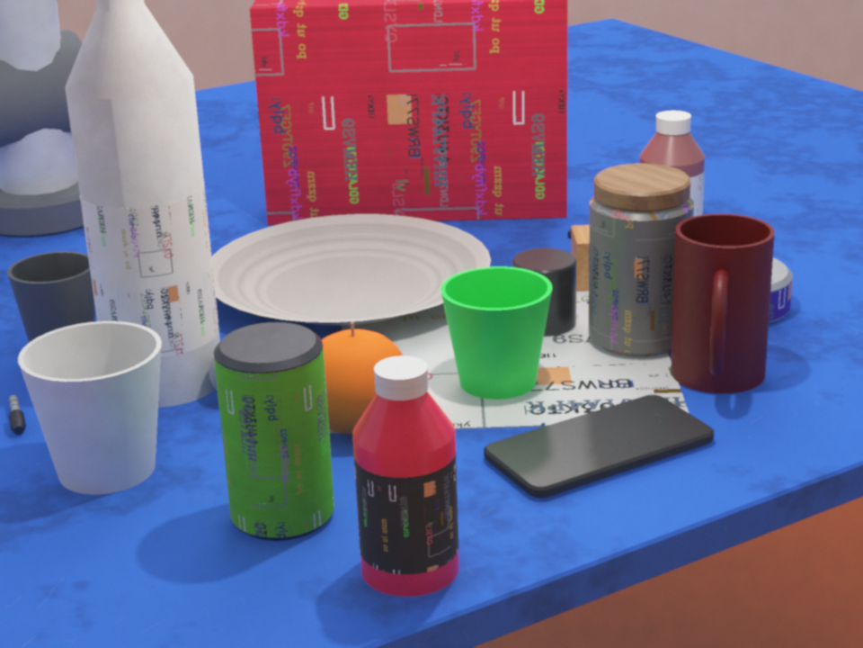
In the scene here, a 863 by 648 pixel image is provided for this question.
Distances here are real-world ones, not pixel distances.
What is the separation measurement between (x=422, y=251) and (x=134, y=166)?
14.62 inches

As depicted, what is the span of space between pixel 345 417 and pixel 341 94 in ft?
1.526

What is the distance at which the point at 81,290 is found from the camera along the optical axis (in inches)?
44.65

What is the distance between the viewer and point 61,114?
55.51 inches

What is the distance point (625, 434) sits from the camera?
1.009 m

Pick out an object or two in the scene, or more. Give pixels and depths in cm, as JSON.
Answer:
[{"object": "jar", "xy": [635, 256], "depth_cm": 109.8}, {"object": "can", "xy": [275, 430], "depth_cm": 88.3}]

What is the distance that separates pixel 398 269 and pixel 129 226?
0.329 meters

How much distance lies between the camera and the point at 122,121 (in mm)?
1002

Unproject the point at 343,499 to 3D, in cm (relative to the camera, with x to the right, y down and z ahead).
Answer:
(-5.7, 11.3, 96.2)

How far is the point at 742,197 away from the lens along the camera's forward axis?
1.462 meters

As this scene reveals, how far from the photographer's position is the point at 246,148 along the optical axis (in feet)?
5.471

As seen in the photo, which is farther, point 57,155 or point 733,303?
point 57,155

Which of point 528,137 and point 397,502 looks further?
point 528,137

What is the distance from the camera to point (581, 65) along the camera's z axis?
195.1cm

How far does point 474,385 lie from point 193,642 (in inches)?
13.00

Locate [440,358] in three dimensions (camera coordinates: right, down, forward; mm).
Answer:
(7, 27, 1147)

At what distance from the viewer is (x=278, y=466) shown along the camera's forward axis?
893 millimetres

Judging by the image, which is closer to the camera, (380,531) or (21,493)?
(380,531)
